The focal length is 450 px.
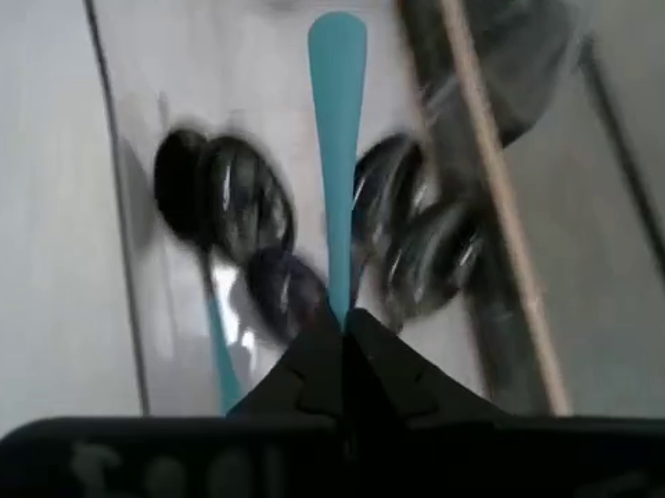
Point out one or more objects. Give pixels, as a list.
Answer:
- teal-handled spoon (337, 165)

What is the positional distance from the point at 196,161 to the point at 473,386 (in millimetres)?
178

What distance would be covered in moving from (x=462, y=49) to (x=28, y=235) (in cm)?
25.1

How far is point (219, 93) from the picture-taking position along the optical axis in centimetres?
23.1

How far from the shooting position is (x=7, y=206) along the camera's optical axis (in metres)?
0.183

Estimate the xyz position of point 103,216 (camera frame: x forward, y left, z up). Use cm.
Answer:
(19.6, 10.5, 1.5)

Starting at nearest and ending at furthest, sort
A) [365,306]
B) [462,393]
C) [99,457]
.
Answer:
[99,457], [462,393], [365,306]

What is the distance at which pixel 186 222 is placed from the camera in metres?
0.199

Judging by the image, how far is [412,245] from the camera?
9.06 inches

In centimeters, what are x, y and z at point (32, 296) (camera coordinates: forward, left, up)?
(17.8, 12.7, -2.0)

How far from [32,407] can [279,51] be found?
21.2cm

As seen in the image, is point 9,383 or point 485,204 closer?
point 9,383

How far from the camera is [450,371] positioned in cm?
23.6

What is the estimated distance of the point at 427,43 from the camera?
0.896 ft

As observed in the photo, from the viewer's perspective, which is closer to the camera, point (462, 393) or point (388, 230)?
point (462, 393)

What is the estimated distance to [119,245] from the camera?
0.642 feet

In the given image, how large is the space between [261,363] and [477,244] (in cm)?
12.9

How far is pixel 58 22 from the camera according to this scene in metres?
0.211
